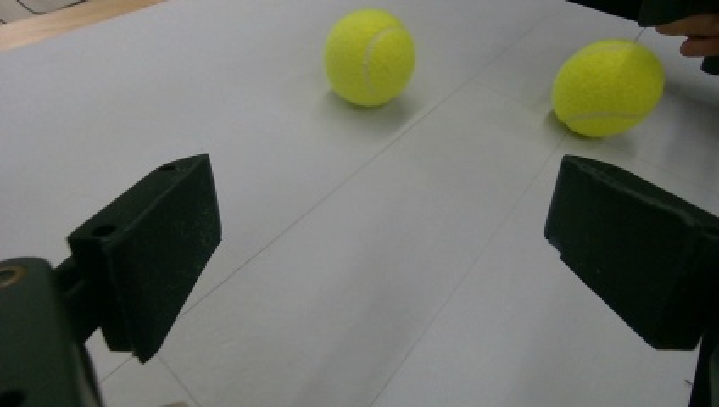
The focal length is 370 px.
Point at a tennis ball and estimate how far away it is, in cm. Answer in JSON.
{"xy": [607, 89], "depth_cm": 23.8}
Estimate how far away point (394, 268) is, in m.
0.196
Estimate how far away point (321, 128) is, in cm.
26.6
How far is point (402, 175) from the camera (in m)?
0.242
